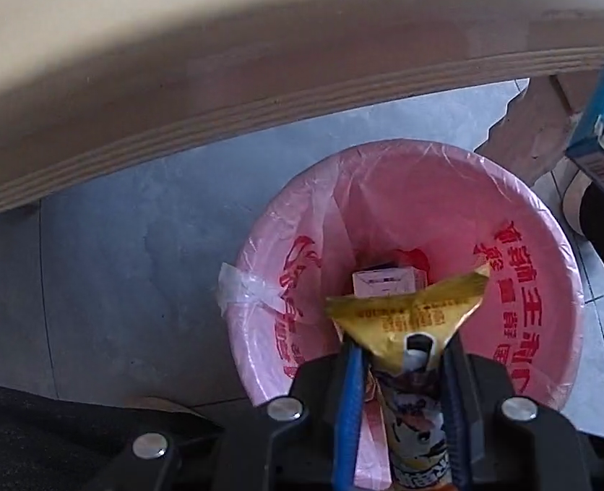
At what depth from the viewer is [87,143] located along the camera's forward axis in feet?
0.641

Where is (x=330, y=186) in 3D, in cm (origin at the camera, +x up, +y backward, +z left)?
(4.4, -32.9, -2.1)

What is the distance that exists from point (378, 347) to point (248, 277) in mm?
208

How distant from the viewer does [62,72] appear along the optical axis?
5.30 inches

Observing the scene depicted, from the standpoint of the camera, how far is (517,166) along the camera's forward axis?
426mm

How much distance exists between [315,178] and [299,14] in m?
0.180

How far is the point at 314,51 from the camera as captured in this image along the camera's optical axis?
0.531 feet

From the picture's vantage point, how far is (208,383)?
55.7cm

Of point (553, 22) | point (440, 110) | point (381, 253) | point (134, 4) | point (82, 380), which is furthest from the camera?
point (440, 110)

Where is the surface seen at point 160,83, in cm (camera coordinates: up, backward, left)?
(5.8, -15.3, 5.5)

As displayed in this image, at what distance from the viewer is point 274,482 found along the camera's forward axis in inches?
2.61

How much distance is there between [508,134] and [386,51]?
0.306 meters

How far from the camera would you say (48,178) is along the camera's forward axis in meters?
0.222

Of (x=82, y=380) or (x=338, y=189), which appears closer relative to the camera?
(x=338, y=189)

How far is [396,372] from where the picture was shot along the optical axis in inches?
4.00

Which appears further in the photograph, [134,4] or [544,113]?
[544,113]

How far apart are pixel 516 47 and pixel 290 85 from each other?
0.407ft

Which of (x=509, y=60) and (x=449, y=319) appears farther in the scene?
(x=509, y=60)

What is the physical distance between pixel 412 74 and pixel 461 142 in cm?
43.1

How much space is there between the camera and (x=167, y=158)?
632 mm

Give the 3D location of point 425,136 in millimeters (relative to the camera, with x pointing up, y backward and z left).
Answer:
(159, -613, -177)

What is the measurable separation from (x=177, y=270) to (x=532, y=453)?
1.876 feet

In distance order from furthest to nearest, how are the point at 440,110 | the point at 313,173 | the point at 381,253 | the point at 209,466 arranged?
1. the point at 440,110
2. the point at 381,253
3. the point at 313,173
4. the point at 209,466
